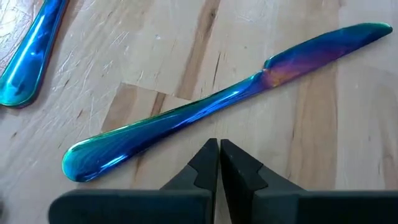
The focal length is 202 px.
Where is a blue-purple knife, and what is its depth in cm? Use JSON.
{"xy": [211, 106], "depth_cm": 11.6}
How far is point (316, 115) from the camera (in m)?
0.123
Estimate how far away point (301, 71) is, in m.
0.125
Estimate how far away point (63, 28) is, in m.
0.133
